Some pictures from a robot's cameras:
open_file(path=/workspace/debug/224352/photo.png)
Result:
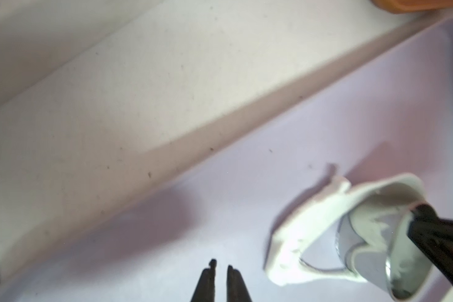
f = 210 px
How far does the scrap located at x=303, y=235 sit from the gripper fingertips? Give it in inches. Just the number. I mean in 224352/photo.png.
3.1
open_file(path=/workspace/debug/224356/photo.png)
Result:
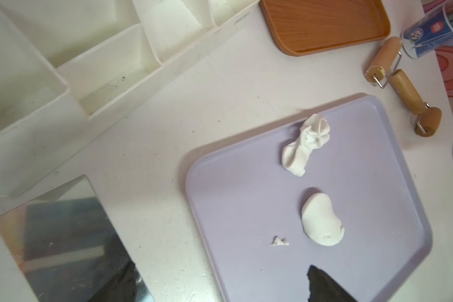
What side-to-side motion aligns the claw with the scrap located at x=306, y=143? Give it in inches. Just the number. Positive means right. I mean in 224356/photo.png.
4.6
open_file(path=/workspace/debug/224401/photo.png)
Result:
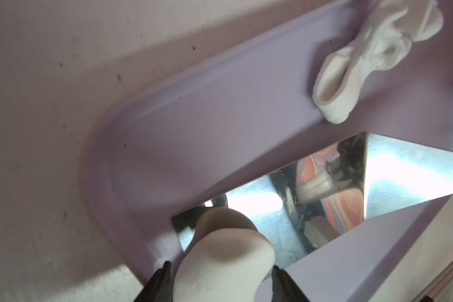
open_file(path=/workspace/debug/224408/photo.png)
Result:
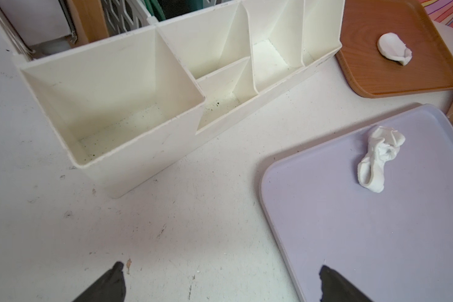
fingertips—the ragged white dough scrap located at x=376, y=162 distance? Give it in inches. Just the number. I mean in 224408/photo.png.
10.8
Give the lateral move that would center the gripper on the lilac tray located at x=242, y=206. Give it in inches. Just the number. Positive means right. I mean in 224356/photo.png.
1.1
